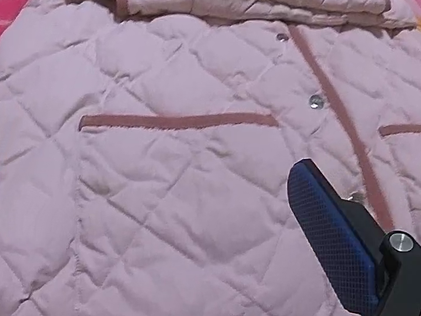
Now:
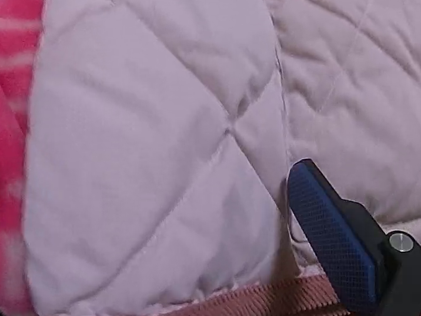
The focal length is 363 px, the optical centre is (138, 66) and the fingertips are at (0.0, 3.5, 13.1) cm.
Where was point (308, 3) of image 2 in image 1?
[107, 204]
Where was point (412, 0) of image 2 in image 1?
[211, 187]
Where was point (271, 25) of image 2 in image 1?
[76, 221]
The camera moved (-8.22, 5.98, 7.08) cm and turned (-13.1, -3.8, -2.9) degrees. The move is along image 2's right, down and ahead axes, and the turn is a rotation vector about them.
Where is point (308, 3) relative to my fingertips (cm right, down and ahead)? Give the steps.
Match in image 1: (107, 204)
Lens distortion: too large to triangulate
Depth ≈ 14.3 cm
Right of the camera ≈ 7.4 cm
Down from the camera ≈ -2.7 cm
Offset = (right, down, depth) - fingertips = (7.4, -2.7, 14.3) - (0.0, 3.5, 13.1) = (7.4, -6.2, 1.2) cm
Would closing now pinch that exact spot? no
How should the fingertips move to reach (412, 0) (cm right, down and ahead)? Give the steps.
Match in image 1: (211, 187)
Lens distortion: too large to triangulate
Depth ≈ 14.6 cm
Right of the camera ≈ 14.2 cm
Down from the camera ≈ -3.4 cm
Offset = (right, down, depth) - fingertips = (14.2, -3.4, 14.6) - (0.0, 3.5, 13.1) = (14.2, -6.9, 1.5) cm
Would closing now pinch that exact spot? no
